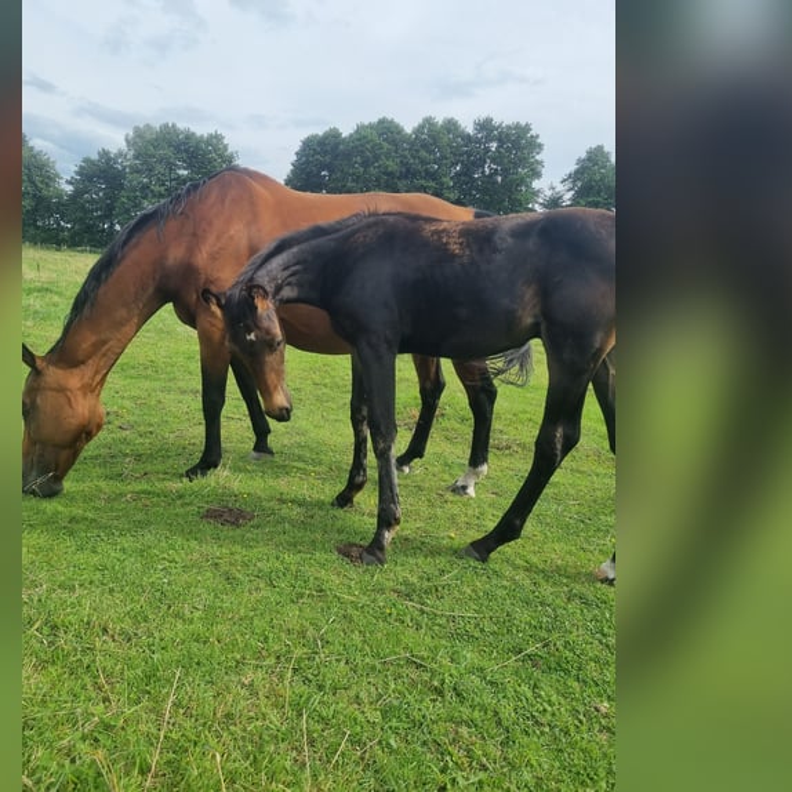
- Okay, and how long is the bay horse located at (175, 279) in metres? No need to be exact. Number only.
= 2.4
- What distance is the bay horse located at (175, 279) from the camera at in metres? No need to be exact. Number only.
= 3.1
